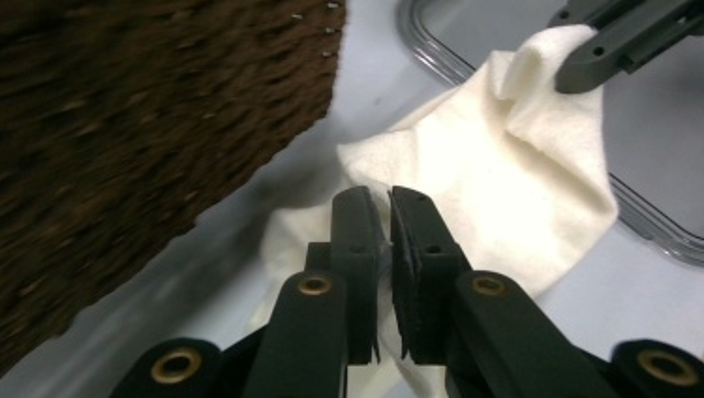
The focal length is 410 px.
Prompt: What is the depth value of the spot at pixel (154, 40)?
Response: about 8.1 centimeters

Prompt: Is the spot at pixel (55, 228) nearer the camera than the spot at pixel (327, 42), or is it the reverse?
Response: the spot at pixel (55, 228)

Prompt: Let me know the depth of the spot at pixel (252, 49).
Response: about 11.2 centimeters

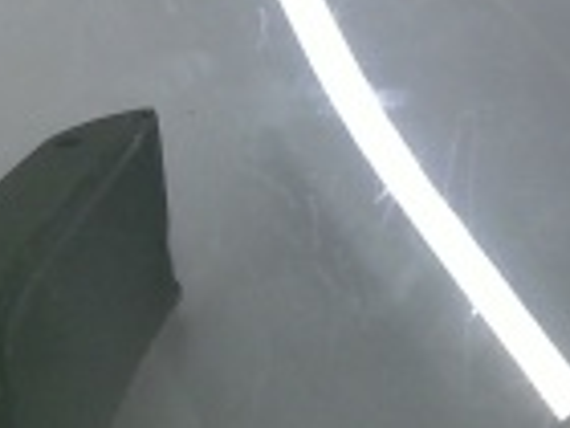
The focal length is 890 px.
Prompt: What is the depth value of the spot at pixel (348, 417)?
Response: about 10.2 centimeters

Prompt: Is the spot at pixel (6, 181) nearer the camera than the spot at pixel (429, 132), or is it the reverse?
Response: the spot at pixel (6, 181)

Prompt: Let me know the depth of the spot at pixel (458, 372).
Response: about 10.1 centimeters

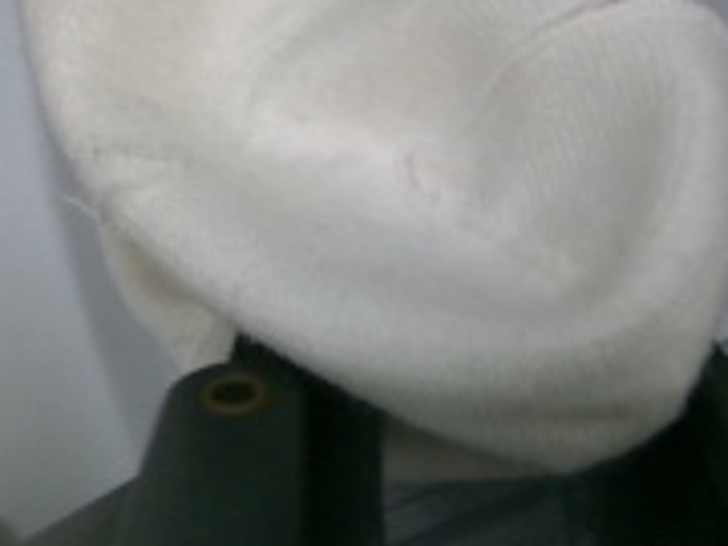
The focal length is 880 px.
Prompt: What is the depth value of the spot at pixel (608, 491)?
Response: about 7.5 centimeters

Prompt: Is the spot at pixel (317, 196) nearer the camera than the spot at pixel (18, 353), or is it the reverse?
Response: the spot at pixel (317, 196)

Prompt: Let me know the depth of the spot at pixel (313, 74).
Response: about 10.3 centimeters

